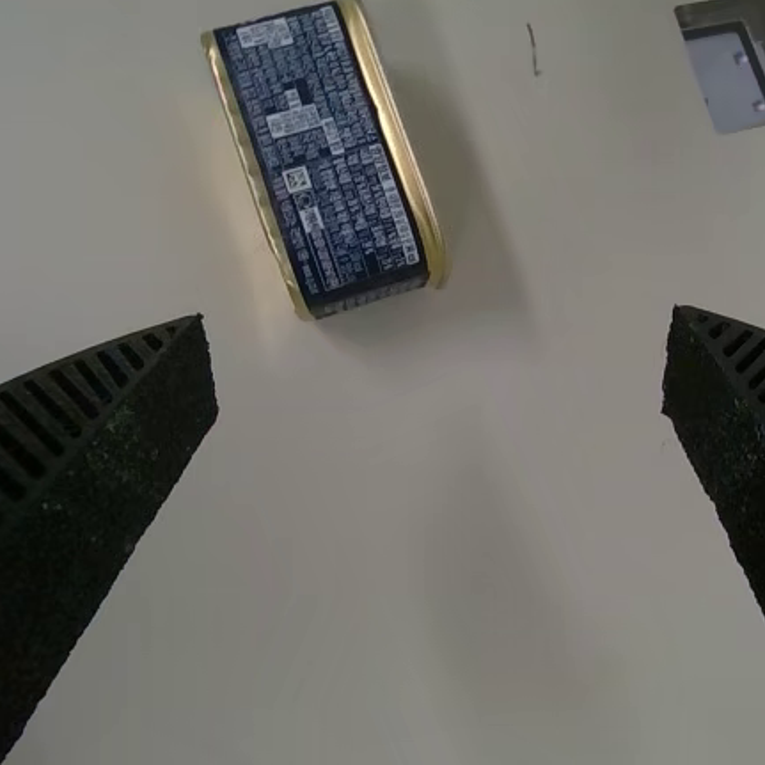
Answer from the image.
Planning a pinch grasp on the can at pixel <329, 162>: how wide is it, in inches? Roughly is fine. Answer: Around 2 in across.
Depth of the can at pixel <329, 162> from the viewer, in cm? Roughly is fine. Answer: Its depth is about 21 cm.
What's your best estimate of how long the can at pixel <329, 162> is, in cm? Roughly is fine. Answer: That's around 9 cm.
